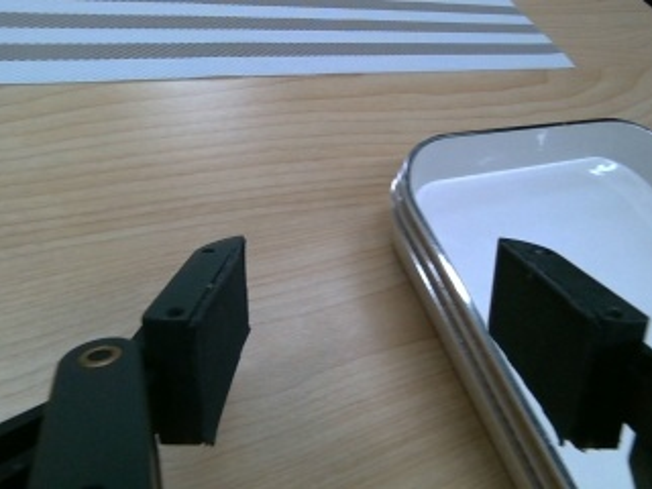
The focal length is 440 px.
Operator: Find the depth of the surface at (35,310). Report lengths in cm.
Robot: 13.0
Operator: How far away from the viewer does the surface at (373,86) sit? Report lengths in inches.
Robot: 9.0
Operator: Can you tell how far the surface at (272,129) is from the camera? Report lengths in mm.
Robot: 193
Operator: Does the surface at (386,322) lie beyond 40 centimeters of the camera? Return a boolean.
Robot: False
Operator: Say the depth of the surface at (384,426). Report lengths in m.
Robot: 0.135
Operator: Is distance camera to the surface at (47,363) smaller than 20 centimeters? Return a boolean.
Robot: True
